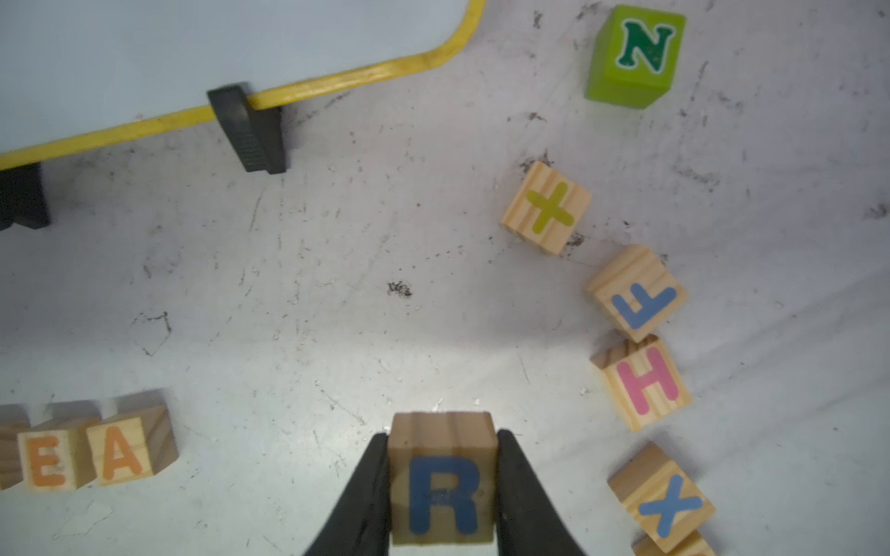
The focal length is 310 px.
Horizontal move in the image needed to bring the block at (545, 211) to the whiteboard at (103, 64): left.
Considering only the image's vertical axis, the way the whiteboard at (103, 64) lies from the block at (545, 211) is up.
